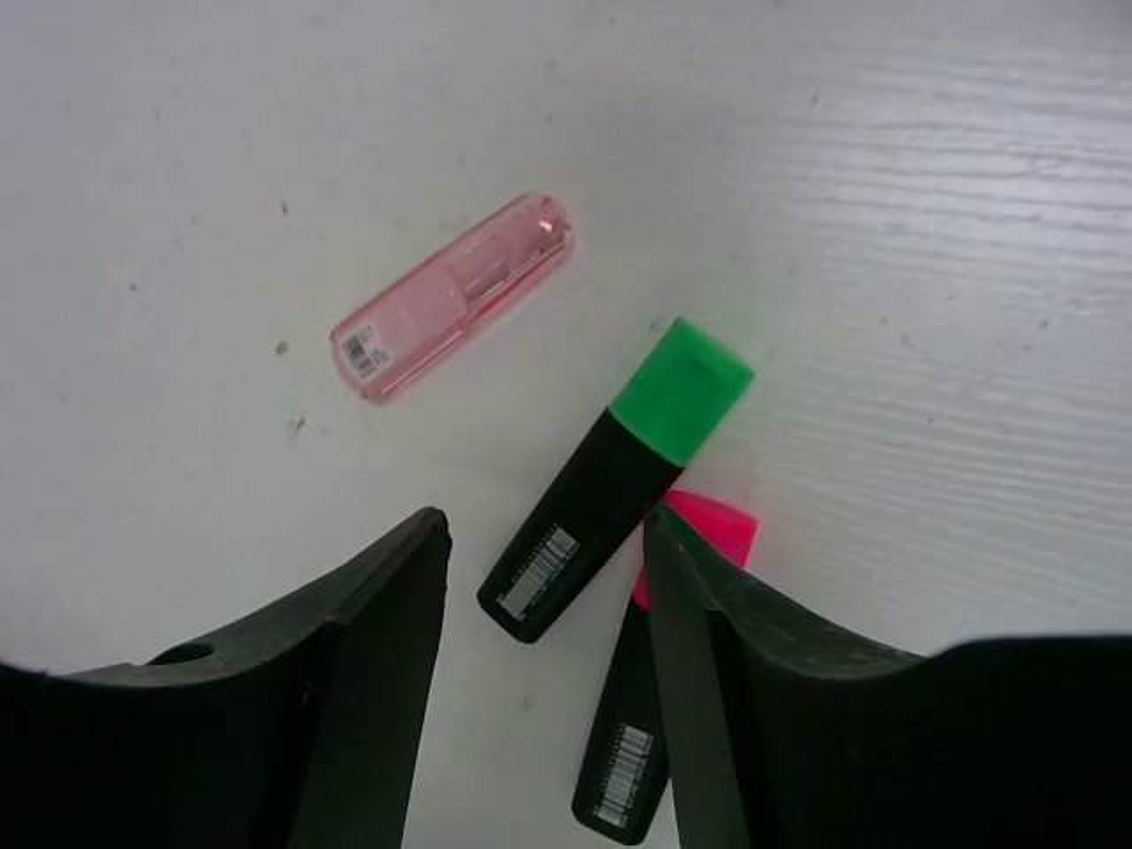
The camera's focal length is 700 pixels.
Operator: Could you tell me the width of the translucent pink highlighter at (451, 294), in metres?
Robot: 0.027 m.
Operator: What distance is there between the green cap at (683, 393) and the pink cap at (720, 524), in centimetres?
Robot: 3.6 cm.
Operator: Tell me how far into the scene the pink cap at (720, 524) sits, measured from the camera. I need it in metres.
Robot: 0.185 m.
